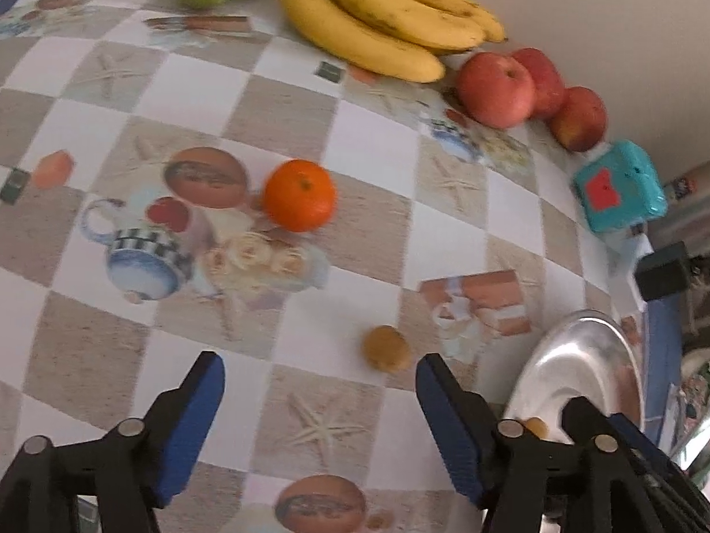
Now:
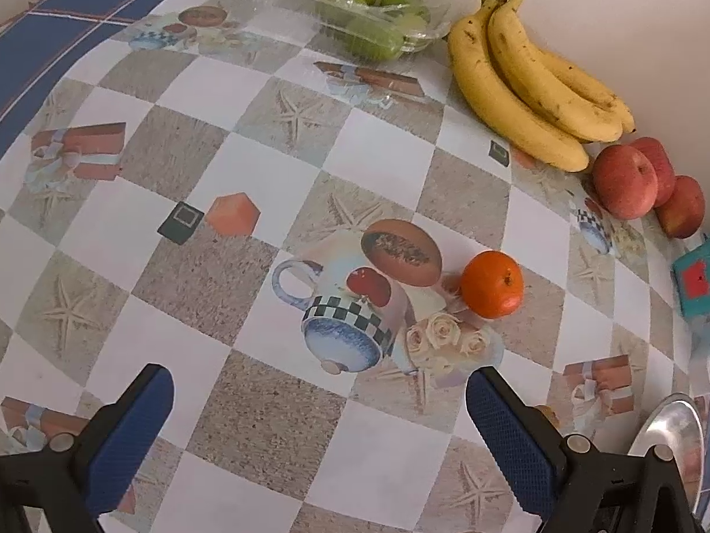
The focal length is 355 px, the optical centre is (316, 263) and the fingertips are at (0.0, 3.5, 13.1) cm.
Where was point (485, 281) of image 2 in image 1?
[283, 190]
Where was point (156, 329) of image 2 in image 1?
out of view
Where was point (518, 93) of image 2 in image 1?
[350, 10]
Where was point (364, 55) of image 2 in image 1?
[191, 4]
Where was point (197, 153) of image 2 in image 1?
[30, 122]
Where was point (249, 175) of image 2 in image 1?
[69, 132]
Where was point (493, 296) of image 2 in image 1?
[294, 206]
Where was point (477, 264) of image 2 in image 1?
[277, 176]
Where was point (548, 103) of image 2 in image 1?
[380, 14]
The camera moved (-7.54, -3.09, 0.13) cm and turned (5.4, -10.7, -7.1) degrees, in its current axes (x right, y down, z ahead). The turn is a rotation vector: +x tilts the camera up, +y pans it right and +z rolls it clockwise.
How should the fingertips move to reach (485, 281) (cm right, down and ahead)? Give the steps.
In image 1: (283, 190)
Lens distortion: too large to triangulate
Depth by eye ≈ 18.3 cm
Right of the camera ≈ 9.4 cm
Down from the camera ≈ 1.0 cm
From the fingertips = (right, down, depth) − fingertips = (9.4, 1.0, 18.3) − (0.0, 3.5, 13.1) = (9.4, -2.5, 5.2) cm
Would the fingertips close on that exact spot? no
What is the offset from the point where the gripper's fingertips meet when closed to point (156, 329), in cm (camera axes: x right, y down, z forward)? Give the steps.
In image 1: out of view, so can't triangulate
Depth by eye ≈ 17.8 cm
Right of the camera ≈ -8.8 cm
Down from the camera ≈ 3.6 cm
From the fingertips = (right, down, depth) − fingertips = (-8.8, 3.6, 17.8) − (0.0, 3.5, 13.1) = (-8.8, 0.1, 4.7) cm
Would the fingertips close on that exact spot? no
